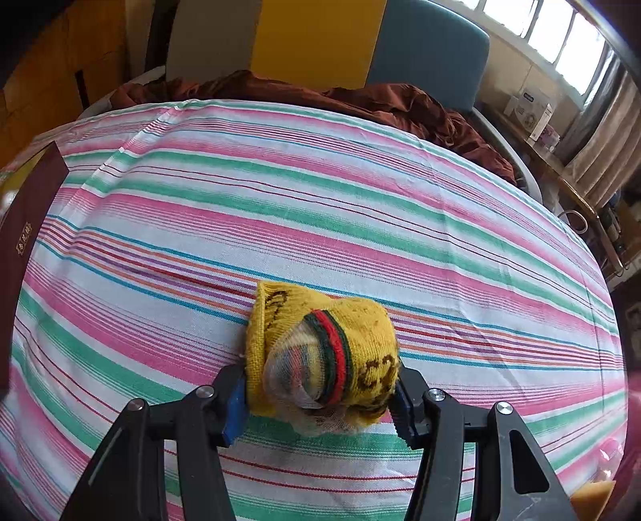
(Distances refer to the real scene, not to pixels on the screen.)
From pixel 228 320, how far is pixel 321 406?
2.77 inches

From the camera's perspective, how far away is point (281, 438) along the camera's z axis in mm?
97

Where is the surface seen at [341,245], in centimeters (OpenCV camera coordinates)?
(1.4, -2.2, 16.0)

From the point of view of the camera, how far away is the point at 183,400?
0.067 meters

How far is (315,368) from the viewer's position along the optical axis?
7.2cm

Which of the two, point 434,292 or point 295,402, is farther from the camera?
point 434,292

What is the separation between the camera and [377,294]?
0.478ft

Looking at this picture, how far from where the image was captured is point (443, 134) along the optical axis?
0.394 m

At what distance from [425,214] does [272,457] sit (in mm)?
206

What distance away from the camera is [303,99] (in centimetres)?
27.1

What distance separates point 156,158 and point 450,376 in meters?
0.299

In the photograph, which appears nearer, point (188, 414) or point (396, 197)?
point (188, 414)

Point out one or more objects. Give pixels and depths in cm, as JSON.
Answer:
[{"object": "yellow sock ball", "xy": [325, 357], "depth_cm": 7.3}, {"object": "striped sheet", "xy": [320, 192], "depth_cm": 18.0}]

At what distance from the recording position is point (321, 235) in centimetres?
16.1

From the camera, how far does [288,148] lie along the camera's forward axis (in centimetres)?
20.5

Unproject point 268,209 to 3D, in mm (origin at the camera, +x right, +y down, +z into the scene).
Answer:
(-35, -49, 164)

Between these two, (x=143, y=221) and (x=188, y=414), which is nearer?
(x=188, y=414)

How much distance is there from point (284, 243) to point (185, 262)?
0.207ft
